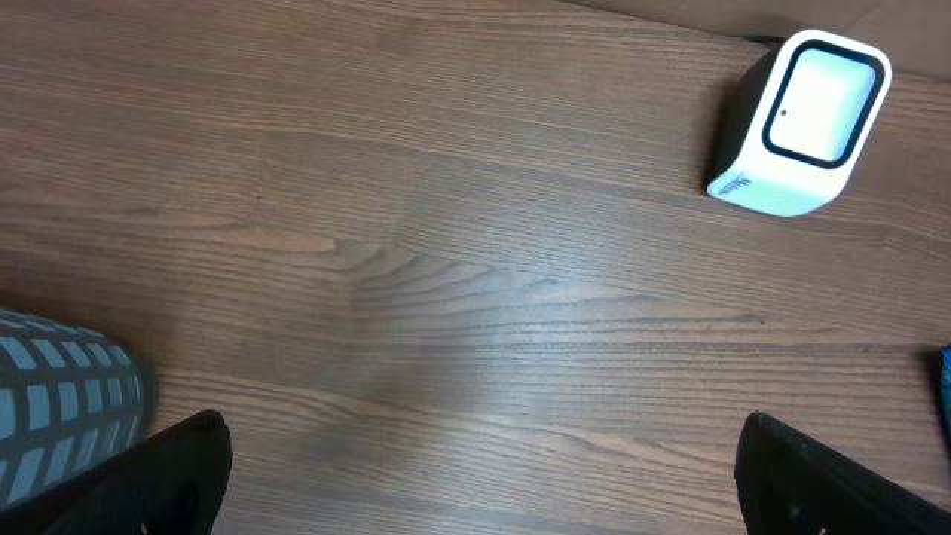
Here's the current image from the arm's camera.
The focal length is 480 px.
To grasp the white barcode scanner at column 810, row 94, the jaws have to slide right.
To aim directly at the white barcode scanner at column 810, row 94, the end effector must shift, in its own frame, up.
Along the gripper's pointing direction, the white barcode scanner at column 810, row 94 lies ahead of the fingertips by 31 centimetres.
